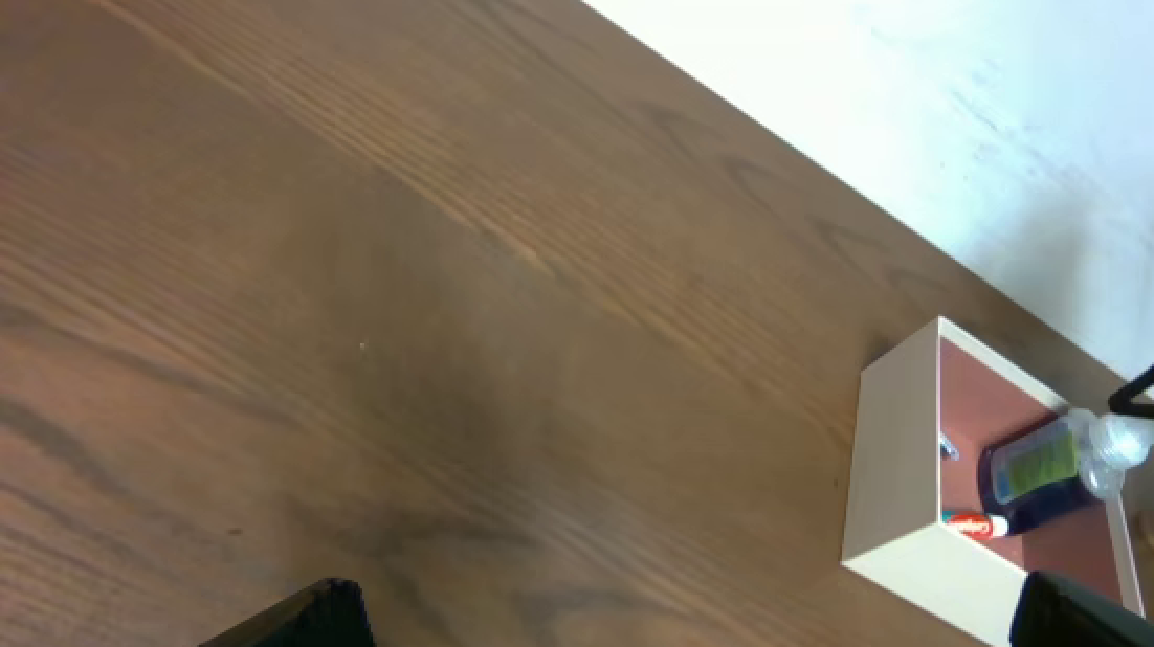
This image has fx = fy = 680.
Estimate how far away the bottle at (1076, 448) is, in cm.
51.0
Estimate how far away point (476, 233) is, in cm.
46.6
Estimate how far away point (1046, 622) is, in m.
0.087
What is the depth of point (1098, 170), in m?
0.671
